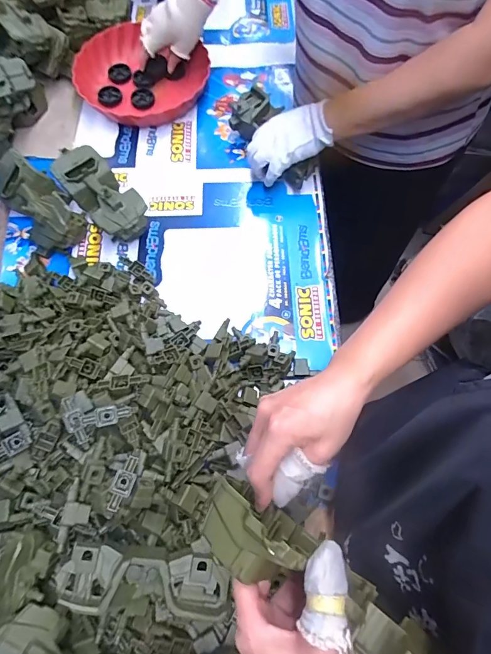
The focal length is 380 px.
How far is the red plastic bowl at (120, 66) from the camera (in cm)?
72.4
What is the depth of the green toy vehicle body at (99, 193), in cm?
59.9
